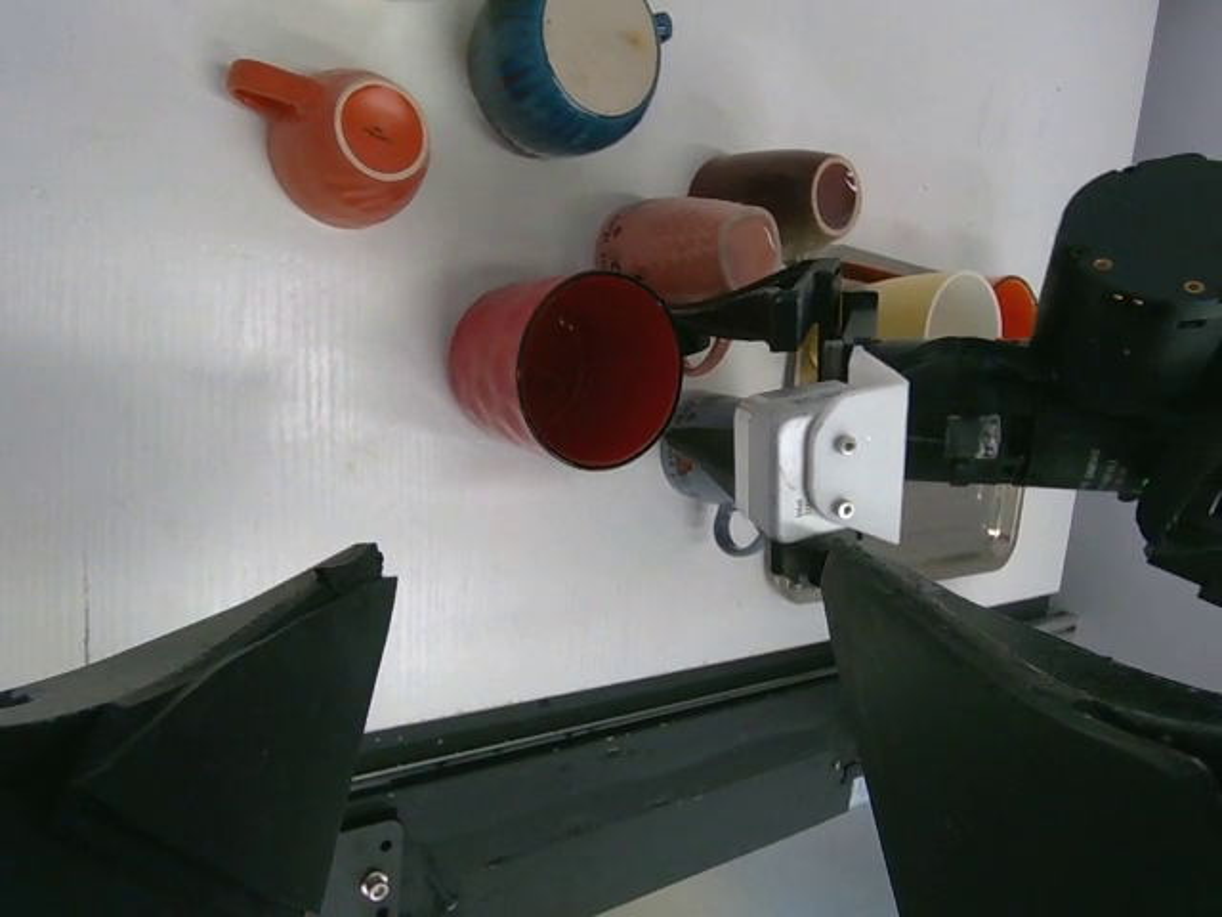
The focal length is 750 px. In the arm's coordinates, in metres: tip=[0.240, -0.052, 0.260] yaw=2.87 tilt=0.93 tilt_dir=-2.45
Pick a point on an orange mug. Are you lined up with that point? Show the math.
Orange mug: pixel (346, 132)
Going straight down, the gripper lands at: (291, 437)
Offset right in the picture: about 0.014 m
Offset up in the picture: about 0.121 m
Picture right, in the arm's axes = (cos(yaw), sin(yaw)) = (cos(2.87), sin(2.87)) = (-0.963, 0.268)
Picture up, in the arm's axes = (-sin(yaw), cos(yaw)) = (-0.268, -0.963)
Move = offset right * picture right + offset up * picture up = 0.014 * (-0.963, 0.268) + 0.121 * (-0.268, -0.963) = (-0.046, -0.113) m
Goal = tip + move = (0.240, -0.052) + (-0.046, -0.113) = (0.194, -0.165) m
Length of the move = sqrt((-0.046)^2 + (-0.113)^2) = 0.122 m
Lined up (within 0.02 m)? 0.122 >= 0.02, so no
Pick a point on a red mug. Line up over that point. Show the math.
Red mug: pixel (566, 363)
Going straight down, the gripper lands at: (291, 437)
Offset right in the picture: about 0.143 m
Offset up in the picture: about 0.030 m
Picture right, in the arm's axes = (cos(yaw), sin(yaw)) = (cos(2.87), sin(2.87)) = (-0.963, 0.268)
Picture up, in the arm's axes = (-sin(yaw), cos(yaw)) = (-0.268, -0.963)
Move = offset right * picture right + offset up * picture up = 0.143 * (-0.963, 0.268) + 0.030 * (-0.268, -0.963) = (-0.146, 0.009) m
Goal = tip + move = (0.240, -0.052) + (-0.146, 0.009) = (0.094, -0.043) m
Length of the move = sqrt((-0.146)^2 + 0.009^2) = 0.146 m
Already lined up (within 0.02 m)? 0.146 >= 0.02, so no
